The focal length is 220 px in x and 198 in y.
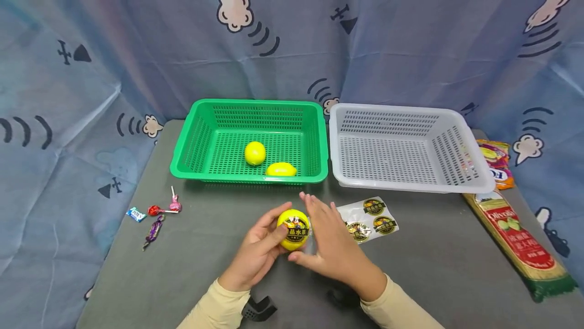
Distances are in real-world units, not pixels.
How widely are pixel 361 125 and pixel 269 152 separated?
0.272m

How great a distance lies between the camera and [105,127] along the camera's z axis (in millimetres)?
489

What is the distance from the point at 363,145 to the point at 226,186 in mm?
400

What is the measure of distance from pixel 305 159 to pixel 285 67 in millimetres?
265

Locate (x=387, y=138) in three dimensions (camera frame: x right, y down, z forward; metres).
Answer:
(0.301, -0.086, 0.629)

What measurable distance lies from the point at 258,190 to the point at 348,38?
43.5 centimetres

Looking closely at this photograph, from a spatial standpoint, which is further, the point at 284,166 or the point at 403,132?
the point at 403,132

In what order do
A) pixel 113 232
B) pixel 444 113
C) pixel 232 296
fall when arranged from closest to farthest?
pixel 232 296
pixel 113 232
pixel 444 113

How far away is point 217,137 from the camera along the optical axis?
65.3cm

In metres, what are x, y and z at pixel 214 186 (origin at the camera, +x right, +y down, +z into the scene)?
(-0.178, 0.063, 0.572)

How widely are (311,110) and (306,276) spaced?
44.5 centimetres

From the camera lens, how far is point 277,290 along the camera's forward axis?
0.447 metres

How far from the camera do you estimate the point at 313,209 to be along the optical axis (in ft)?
1.265

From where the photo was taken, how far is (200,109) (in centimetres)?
59.3

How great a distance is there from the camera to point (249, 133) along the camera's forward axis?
2.196ft

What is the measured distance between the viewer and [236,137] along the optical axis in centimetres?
65.6

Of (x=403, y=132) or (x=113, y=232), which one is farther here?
(x=403, y=132)

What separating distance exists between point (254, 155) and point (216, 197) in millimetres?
154

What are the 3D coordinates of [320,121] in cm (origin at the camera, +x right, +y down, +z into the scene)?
(9.5, -12.2, 54.9)

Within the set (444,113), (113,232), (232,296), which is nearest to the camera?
(232,296)

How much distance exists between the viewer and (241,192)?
0.572 metres

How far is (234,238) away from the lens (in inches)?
19.80

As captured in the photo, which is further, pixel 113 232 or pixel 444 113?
pixel 444 113
